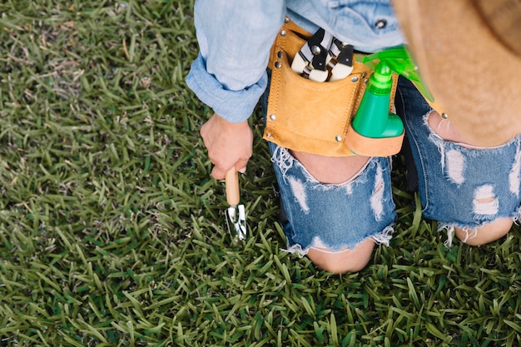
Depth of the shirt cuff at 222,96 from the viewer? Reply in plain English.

The estimated depth of the shirt cuff at 222,96 from the camera is 52.2 in.

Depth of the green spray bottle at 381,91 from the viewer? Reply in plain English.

The estimated depth of the green spray bottle at 381,91 from the camera is 53.4 in.

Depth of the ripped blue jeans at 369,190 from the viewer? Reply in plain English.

The estimated depth of the ripped blue jeans at 369,190 from the camera is 60.1 in.

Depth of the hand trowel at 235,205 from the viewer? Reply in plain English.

The estimated depth of the hand trowel at 235,205 from the camera is 61.7 in.

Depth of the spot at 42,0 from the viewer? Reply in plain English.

The estimated depth of the spot at 42,0 from the camera is 76.1 in.

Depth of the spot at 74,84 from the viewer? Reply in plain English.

The estimated depth of the spot at 74,84 from the camera is 71.7 in.

